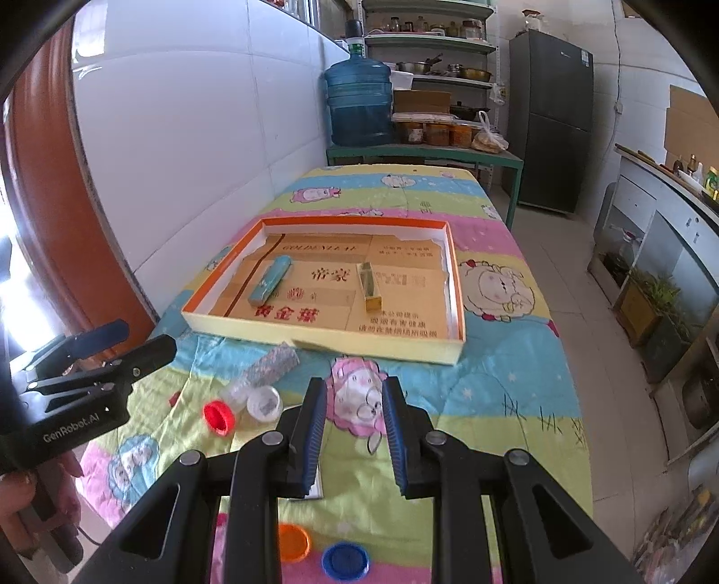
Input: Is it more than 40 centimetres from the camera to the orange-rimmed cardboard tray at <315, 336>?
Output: Nope.
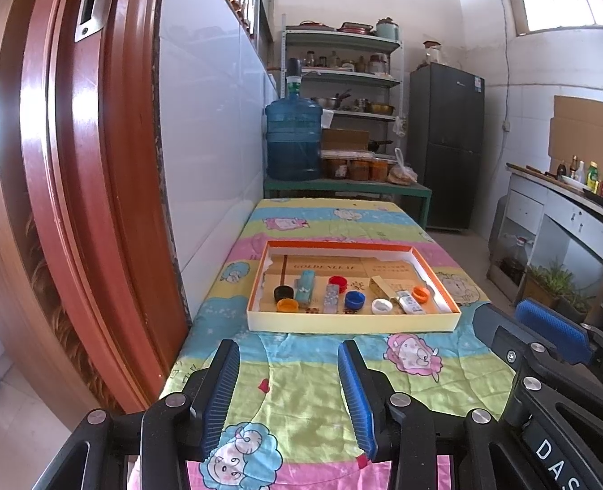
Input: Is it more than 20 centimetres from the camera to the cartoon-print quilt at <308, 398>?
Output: Yep.
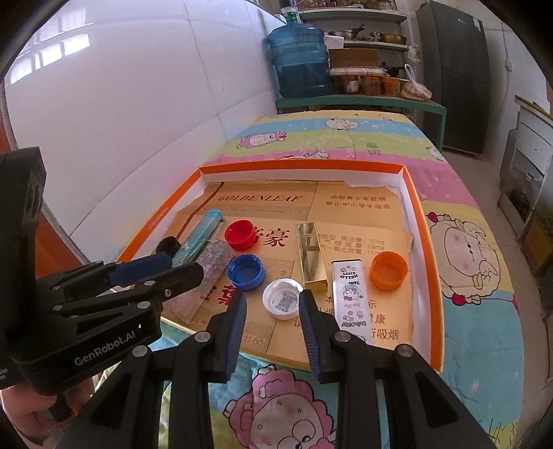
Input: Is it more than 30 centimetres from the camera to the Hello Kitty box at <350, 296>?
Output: Nope.
